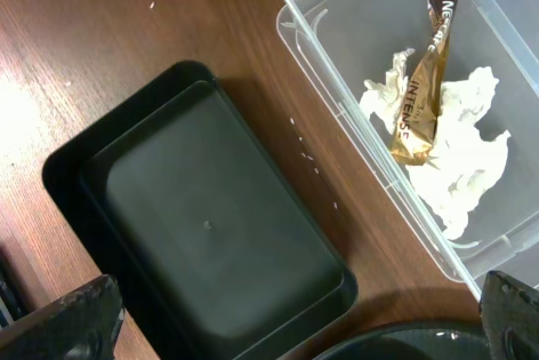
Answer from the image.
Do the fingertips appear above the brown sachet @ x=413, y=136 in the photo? No.
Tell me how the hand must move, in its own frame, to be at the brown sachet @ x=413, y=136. Go 9.8 cm to the right, 5.3 cm down and 23.8 cm forward.
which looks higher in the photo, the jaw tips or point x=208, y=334 In the photo, the jaw tips appear higher than point x=208, y=334.
